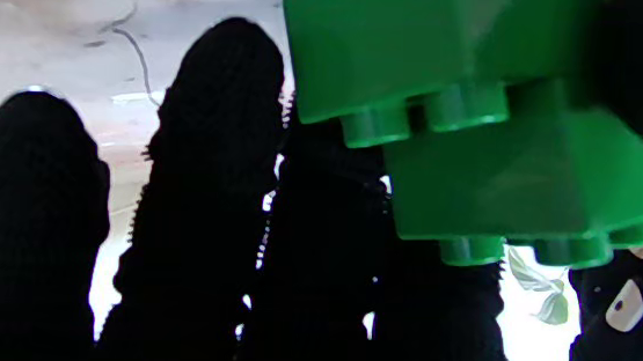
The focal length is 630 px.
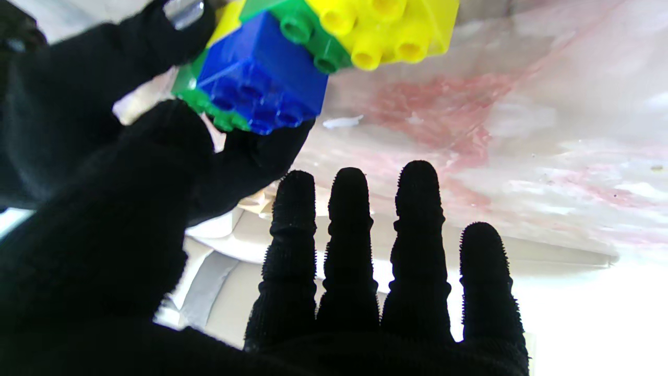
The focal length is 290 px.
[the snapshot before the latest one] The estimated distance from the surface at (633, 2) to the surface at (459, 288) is 5.6 centimeters.
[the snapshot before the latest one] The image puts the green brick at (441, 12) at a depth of 7.2 centimeters.
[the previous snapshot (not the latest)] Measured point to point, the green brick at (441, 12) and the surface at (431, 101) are 1.0 centimeters apart.
